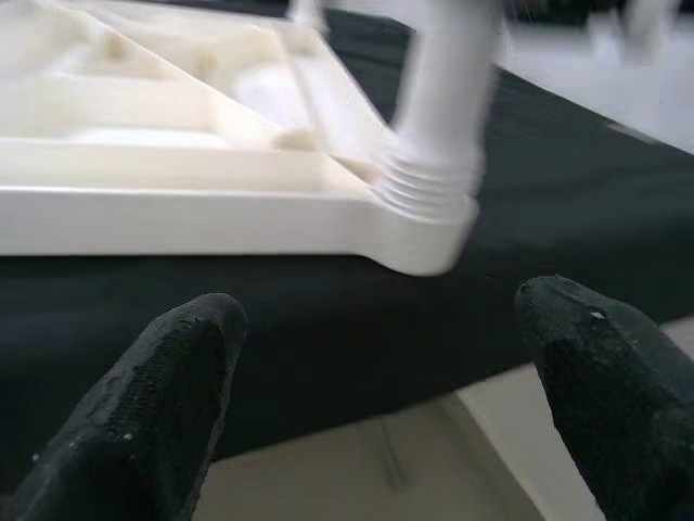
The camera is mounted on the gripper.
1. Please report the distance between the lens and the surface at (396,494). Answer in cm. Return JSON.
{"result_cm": 80.6}
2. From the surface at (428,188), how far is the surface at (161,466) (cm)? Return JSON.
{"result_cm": 18.2}
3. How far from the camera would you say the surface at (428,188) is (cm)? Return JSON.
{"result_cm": 21.8}
